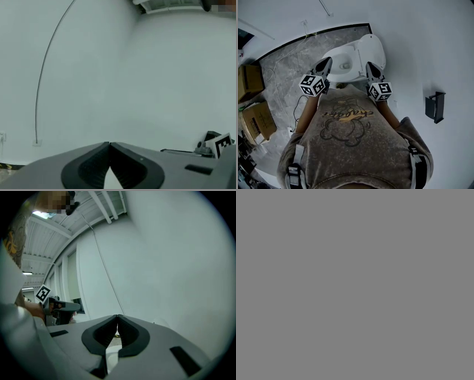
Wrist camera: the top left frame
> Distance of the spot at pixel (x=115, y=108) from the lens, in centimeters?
About 90.5 cm
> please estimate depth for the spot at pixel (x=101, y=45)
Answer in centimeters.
About 85.8 cm
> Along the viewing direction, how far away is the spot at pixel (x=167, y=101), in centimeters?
About 63.9 cm
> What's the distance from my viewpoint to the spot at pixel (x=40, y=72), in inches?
About 19.5 in
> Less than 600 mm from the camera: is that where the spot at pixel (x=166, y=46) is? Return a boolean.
False
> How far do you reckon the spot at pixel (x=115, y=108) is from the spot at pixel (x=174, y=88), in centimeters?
About 59.4 cm
